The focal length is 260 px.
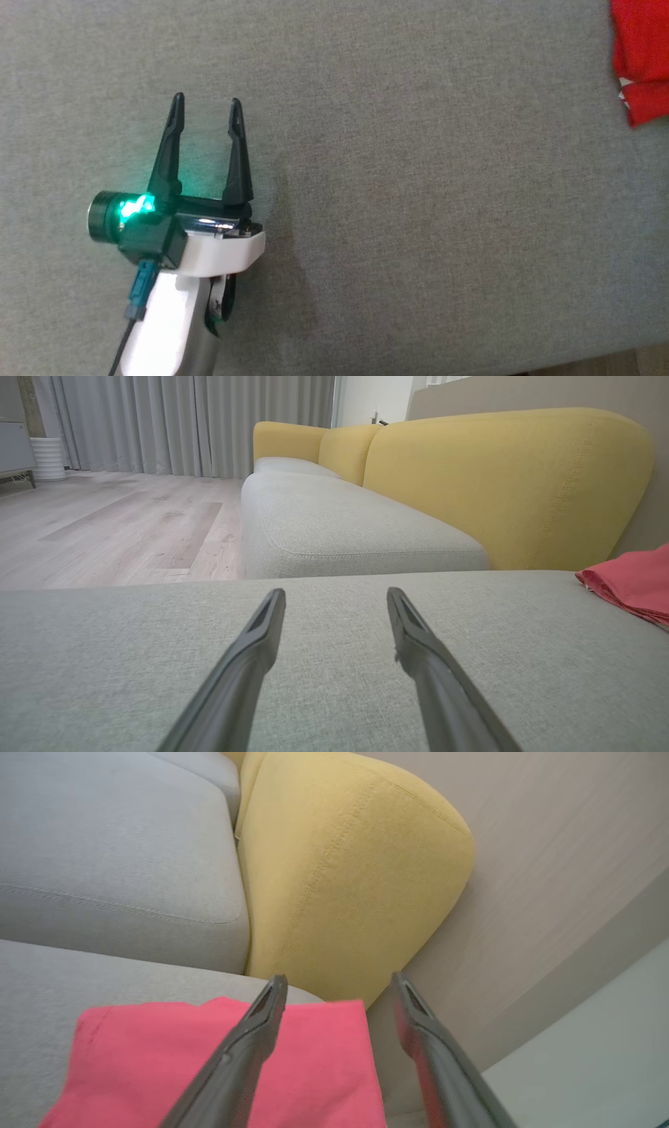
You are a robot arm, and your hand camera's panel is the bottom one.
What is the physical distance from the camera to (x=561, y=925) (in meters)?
0.352

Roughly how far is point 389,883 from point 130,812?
1.936 feet

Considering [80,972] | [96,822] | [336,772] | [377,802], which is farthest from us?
[96,822]

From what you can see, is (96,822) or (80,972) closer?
(80,972)

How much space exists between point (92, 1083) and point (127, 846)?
46.9 cm

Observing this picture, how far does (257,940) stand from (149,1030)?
330 mm

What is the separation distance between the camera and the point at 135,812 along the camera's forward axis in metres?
0.561

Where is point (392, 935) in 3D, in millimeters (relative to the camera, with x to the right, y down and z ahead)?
(106, -49, 484)

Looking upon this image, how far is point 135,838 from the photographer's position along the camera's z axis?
0.481 m

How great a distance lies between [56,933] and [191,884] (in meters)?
0.209

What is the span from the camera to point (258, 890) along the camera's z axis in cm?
53.7

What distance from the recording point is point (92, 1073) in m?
0.154

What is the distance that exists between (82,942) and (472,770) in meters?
0.742

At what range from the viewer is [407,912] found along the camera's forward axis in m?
0.457

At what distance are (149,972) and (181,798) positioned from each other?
756mm

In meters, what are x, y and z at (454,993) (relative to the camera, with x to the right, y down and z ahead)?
(0.221, 0.059, 0.474)

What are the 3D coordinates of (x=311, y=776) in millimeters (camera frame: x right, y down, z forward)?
(-41, -324, 446)

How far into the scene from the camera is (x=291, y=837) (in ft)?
1.441

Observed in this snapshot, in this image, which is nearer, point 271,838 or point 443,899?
point 443,899

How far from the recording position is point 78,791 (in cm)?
50.3

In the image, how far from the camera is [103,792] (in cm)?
55.3

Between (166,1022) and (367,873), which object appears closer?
(166,1022)

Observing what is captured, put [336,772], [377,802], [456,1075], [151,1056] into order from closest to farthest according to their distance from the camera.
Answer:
[456,1075]
[151,1056]
[377,802]
[336,772]
